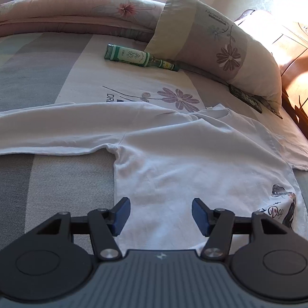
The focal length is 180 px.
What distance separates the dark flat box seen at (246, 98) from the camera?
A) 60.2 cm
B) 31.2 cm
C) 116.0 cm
A)

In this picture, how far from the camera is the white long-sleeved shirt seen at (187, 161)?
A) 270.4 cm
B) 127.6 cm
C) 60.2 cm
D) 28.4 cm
D)

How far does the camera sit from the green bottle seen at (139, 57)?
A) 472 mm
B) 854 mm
A)

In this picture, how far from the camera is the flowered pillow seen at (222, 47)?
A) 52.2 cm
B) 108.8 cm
A)

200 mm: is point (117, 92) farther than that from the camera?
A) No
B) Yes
B)

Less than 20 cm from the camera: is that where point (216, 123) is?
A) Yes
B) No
B)

